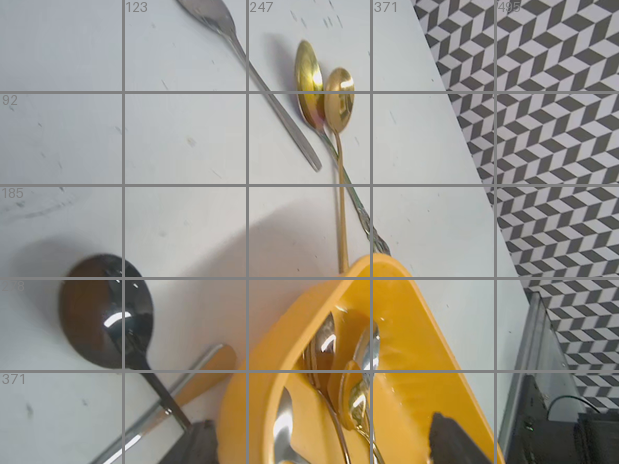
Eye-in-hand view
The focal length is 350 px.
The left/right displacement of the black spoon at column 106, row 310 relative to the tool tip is nine centimetres to the left.
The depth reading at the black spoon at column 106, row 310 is sixteen centimetres.
